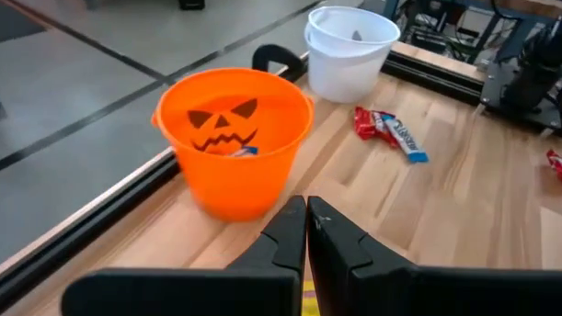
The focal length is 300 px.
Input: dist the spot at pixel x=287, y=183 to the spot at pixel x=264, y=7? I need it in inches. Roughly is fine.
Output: Roughly 132 in in a straight line.
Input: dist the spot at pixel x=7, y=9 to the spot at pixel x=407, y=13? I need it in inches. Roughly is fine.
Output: Roughly 137 in in a straight line.
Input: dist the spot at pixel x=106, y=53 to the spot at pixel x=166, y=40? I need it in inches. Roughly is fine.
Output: Roughly 19 in in a straight line.
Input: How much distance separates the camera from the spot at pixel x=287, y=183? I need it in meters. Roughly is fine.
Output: That's 0.38 m.
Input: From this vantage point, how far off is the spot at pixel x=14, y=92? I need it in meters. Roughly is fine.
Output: 1.82 m.
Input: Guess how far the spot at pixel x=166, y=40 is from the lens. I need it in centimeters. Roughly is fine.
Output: 251 cm.
